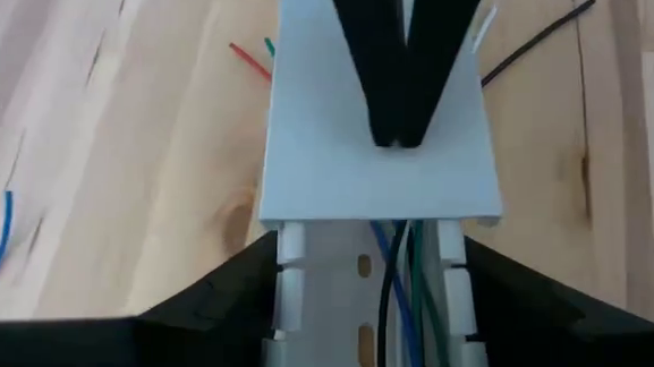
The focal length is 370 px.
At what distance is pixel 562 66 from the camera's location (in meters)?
0.15

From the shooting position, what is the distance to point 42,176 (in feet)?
0.65

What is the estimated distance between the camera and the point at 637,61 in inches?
5.55

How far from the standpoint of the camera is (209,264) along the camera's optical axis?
157 mm

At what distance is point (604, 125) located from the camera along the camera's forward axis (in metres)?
0.14

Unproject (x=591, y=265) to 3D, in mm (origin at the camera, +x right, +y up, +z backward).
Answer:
(91, -28, -123)

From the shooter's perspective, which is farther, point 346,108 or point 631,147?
point 631,147

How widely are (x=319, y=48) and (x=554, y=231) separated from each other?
0.344 feet

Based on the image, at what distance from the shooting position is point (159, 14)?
0.22m

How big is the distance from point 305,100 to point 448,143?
0.04 metres

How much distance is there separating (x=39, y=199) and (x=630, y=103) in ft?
0.91

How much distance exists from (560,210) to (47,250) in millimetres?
230

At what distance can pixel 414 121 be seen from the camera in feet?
0.28

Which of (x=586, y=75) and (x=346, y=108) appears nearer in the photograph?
(x=346, y=108)

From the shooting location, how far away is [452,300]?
0.267 ft

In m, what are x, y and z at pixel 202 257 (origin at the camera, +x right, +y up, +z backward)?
(-0.054, -0.032, -0.159)
